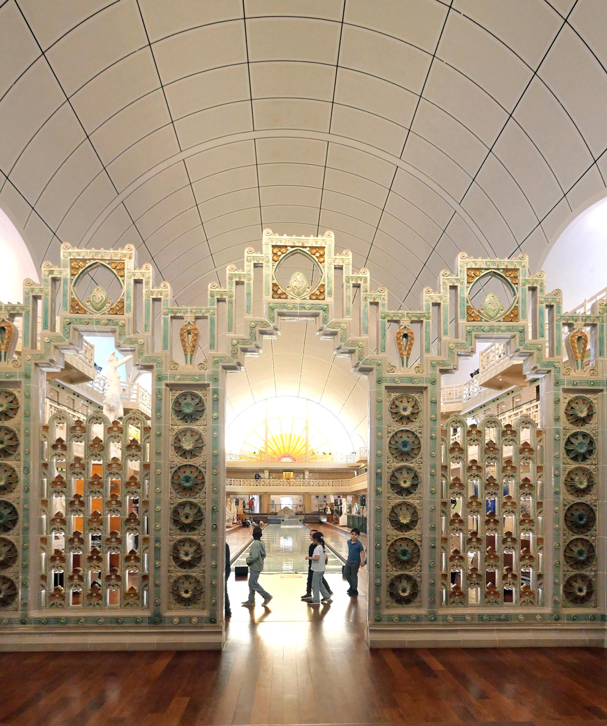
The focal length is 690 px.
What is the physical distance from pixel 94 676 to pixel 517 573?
244 inches

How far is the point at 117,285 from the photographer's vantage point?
74.7ft

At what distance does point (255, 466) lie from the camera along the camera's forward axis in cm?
5684

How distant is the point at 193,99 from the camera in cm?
1664

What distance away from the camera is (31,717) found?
23.9ft

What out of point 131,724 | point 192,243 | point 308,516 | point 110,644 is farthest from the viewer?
point 308,516

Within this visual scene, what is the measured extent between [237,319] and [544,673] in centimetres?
2745

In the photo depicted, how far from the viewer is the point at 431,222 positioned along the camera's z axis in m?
20.5

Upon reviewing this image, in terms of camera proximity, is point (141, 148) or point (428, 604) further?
point (141, 148)

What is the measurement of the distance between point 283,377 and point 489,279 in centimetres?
3802

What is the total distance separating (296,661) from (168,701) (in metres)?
2.15

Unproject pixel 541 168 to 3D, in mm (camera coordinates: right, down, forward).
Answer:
(5028, -4115, 14617)

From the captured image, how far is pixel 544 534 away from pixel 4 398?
27.7 ft

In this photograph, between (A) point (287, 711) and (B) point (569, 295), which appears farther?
(B) point (569, 295)

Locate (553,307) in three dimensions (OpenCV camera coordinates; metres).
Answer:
(3.95, -0.88, 10.93)

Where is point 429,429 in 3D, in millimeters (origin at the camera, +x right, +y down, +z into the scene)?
(1926, 1022, 10594)

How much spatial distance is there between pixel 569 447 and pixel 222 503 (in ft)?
17.7

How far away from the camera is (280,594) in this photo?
15.1 metres

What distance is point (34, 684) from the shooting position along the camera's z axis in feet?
27.3

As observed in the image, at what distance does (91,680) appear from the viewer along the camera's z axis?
851 centimetres

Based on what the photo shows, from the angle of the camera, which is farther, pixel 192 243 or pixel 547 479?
pixel 192 243

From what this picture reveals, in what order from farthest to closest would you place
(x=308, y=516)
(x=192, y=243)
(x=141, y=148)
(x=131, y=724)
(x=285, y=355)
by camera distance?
(x=308, y=516) → (x=285, y=355) → (x=192, y=243) → (x=141, y=148) → (x=131, y=724)

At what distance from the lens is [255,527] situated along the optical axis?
14.2m
